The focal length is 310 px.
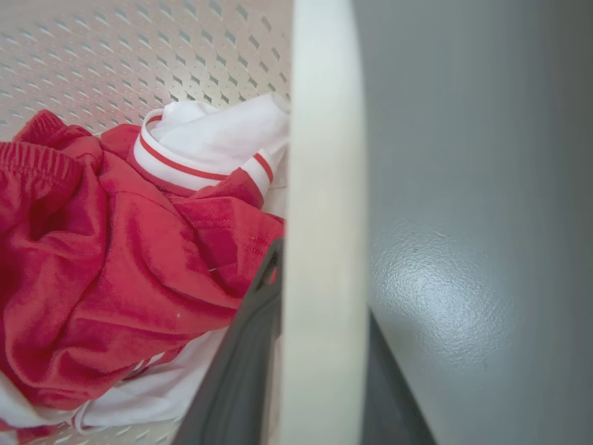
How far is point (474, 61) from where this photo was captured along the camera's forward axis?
189 mm

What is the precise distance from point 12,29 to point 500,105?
0.879 feet

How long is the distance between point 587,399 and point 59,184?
291 mm

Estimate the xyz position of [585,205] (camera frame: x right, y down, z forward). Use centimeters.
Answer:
(15.8, -0.9, 16.1)

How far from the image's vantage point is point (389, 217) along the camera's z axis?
0.615 feet

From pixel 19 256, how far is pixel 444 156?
236 millimetres

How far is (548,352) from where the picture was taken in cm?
15.7

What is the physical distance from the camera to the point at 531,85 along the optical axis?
17.8 cm

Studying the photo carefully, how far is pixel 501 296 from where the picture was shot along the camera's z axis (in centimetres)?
16.7

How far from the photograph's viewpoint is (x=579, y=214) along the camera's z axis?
0.161 meters

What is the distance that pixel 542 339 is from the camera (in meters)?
0.159

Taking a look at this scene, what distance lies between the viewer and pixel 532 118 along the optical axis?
0.575ft

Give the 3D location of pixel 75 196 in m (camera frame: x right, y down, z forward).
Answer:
(-0.118, -0.014, 0.157)

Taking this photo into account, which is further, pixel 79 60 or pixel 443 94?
pixel 443 94

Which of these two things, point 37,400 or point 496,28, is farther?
point 496,28

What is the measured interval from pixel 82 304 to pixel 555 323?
0.816 ft

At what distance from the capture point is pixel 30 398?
0.457ft

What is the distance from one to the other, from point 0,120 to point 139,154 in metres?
0.103

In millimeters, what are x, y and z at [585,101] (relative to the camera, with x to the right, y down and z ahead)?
(167, -70, 168)

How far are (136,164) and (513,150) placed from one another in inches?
8.63
